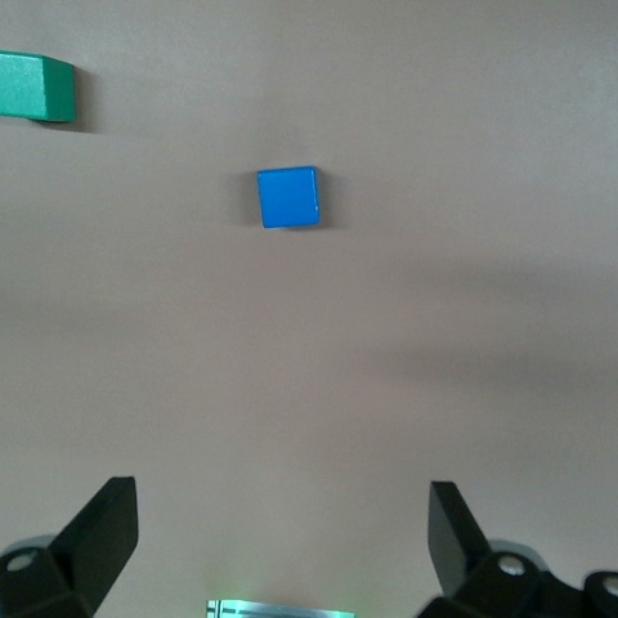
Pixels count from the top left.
Q: Measuring how far the blue block at <289, 197> is from the green cube at <28, 86>, with the tape's end hooked on the green cube at <28, 86>, which way does the tape run across the photo: right or left?
A: right
Q: If the green cube at <28, 86> were shoved straight away from the blue block at <289, 197>, which way would it slide in the camera's view, right or left?
A: left
